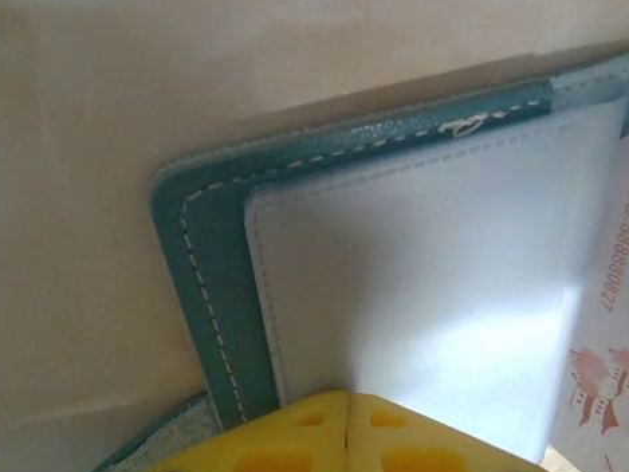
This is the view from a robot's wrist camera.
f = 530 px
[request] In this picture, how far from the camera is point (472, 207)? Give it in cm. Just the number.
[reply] 7.7
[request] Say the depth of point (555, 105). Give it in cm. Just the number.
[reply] 7.4
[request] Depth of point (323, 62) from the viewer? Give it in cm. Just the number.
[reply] 6.4
